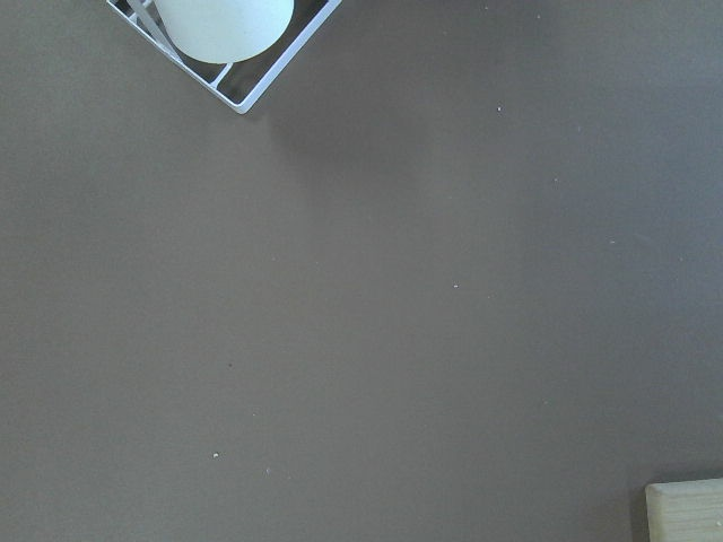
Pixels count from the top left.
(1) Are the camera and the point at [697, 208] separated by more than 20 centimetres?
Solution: yes
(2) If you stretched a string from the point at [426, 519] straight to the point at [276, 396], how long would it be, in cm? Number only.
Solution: 13.3
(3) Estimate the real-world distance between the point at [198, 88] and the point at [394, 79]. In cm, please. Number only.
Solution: 14.3
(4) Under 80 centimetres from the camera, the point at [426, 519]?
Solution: yes
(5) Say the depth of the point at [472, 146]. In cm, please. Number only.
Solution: 38.0
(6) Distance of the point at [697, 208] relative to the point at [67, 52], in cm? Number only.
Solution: 47.3
